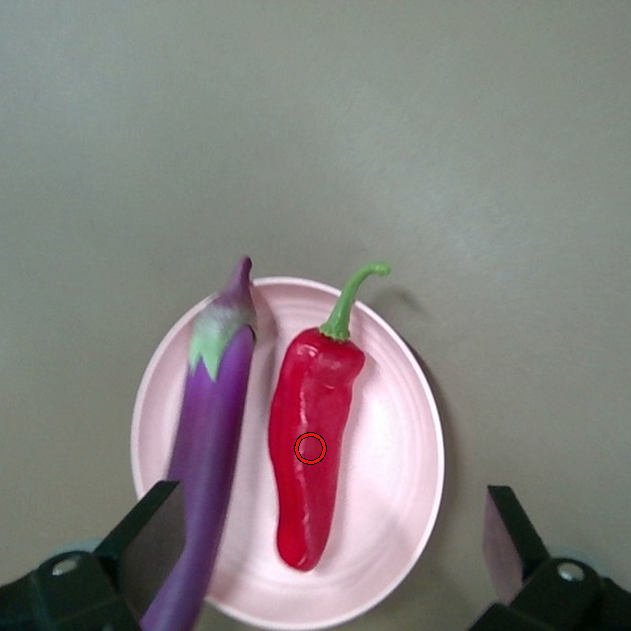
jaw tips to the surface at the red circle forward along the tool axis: 0.105 m.
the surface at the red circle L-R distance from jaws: 0.020 m left.
